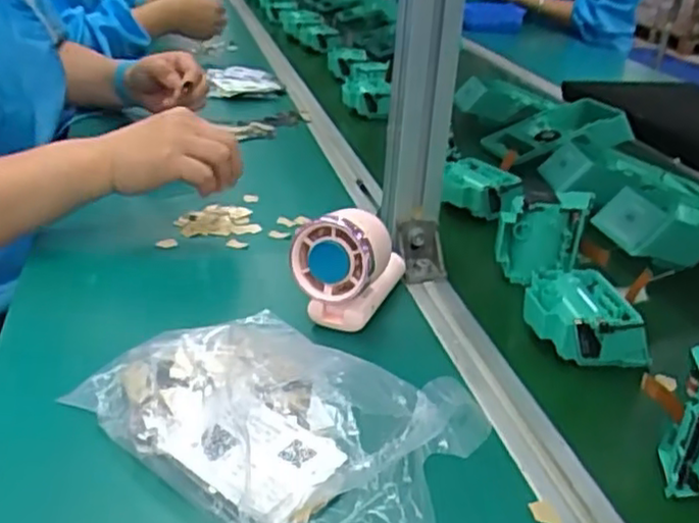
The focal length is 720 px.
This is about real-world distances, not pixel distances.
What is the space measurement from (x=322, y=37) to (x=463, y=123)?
1.725 feet

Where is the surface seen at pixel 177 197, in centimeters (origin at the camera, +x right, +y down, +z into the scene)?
(-17.2, -6.4, 72.3)

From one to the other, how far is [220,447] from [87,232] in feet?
1.13

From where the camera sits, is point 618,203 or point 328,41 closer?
point 618,203

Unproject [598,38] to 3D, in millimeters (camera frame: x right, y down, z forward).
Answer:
(662, -594, 1934)

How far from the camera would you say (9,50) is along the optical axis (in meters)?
0.77

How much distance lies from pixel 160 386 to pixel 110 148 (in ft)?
0.81

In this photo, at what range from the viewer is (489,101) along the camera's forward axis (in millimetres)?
1047

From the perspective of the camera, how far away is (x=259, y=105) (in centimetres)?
106.4

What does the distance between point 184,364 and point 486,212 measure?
15.41 inches

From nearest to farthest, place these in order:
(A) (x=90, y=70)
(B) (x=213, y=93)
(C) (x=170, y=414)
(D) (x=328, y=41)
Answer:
(C) (x=170, y=414)
(A) (x=90, y=70)
(B) (x=213, y=93)
(D) (x=328, y=41)

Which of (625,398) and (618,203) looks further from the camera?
(618,203)

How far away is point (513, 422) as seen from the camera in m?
0.43

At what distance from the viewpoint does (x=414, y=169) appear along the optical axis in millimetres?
616

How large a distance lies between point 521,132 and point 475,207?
27.2 cm

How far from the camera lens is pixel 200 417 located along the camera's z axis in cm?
39.9

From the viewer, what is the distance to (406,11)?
601 millimetres

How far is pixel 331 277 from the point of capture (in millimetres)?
487

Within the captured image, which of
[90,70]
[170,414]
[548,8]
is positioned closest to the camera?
[170,414]

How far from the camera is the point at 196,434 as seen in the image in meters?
0.39

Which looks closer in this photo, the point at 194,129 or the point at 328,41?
the point at 194,129

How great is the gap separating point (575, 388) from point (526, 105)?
63.1cm

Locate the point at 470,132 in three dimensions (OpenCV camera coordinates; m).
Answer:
(0.177, -0.189, 1.060)
